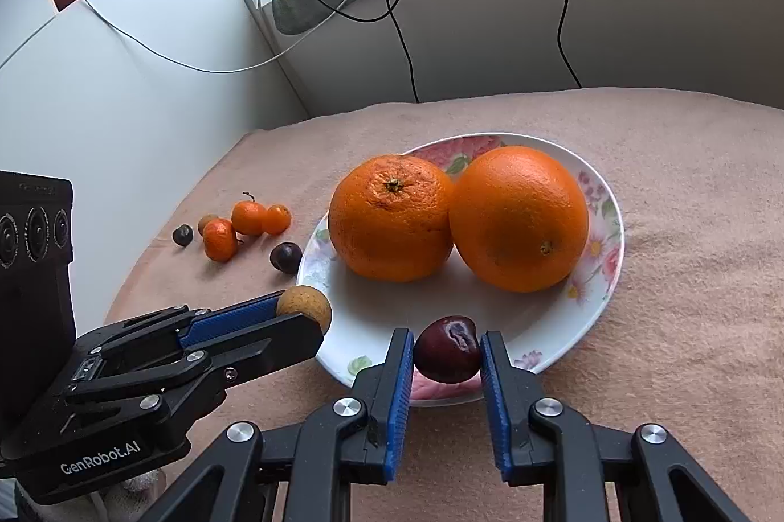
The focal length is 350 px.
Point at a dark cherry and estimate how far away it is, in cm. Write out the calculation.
Location: (448, 356)
Endpoints: (447, 316), (447, 382)
Apparent span = 382 - 316 = 66 px
Physical span ≈ 2.3 cm
Distance from the camera = focal length * physical span / apparent span = 350 * 2.3 / 66 = 12.2 cm
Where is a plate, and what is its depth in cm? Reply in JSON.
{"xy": [540, 325], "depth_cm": 14.5}
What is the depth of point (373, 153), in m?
0.319
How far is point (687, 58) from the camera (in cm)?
31.0
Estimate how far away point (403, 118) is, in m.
0.347
